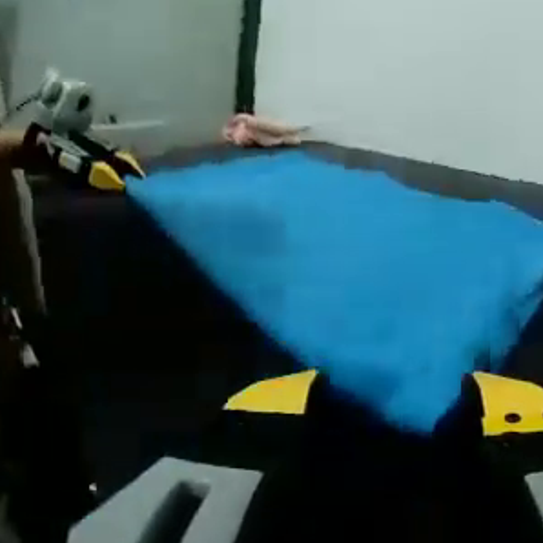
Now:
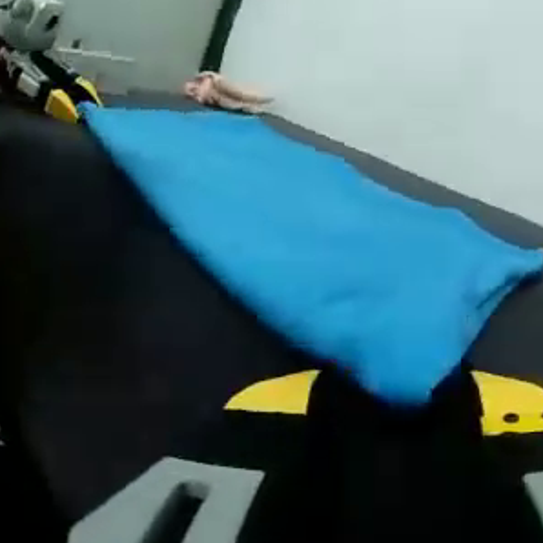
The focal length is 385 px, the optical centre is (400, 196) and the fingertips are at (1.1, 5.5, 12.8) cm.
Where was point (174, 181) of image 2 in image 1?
[216, 235]
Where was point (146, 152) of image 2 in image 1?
[189, 211]
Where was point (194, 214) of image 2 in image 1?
[235, 264]
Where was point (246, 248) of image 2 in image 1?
[289, 298]
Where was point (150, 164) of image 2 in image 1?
[193, 223]
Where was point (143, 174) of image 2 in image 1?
[186, 233]
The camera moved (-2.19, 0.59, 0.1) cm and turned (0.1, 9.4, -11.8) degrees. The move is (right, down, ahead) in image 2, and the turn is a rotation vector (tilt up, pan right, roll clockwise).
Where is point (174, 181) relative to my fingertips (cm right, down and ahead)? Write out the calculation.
In image 1: (216, 235)
Lens distortion: too large to triangulate
Estimated depth ≈ 22.8 cm
Right of the camera ≈ -15.3 cm
Down from the camera ≈ -1.0 cm
From the fingertips = (right, down, depth) - fingertips = (-15.3, -1.0, 22.8) - (1.1, 5.5, 12.8) = (-16.4, -6.5, 10.0) cm
Between the fingers? no
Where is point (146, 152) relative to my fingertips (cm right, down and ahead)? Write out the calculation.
In image 1: (189, 211)
Lens distortion: too large to triangulate
Estimated depth ≈ 25.6 cm
Right of the camera ≈ -20.1 cm
Down from the camera ≈ -3.5 cm
From the fingertips = (right, down, depth) - fingertips = (-20.1, -3.5, 25.6) - (1.1, 5.5, 12.8) = (-21.2, -9.0, 12.8) cm
Between the fingers? no
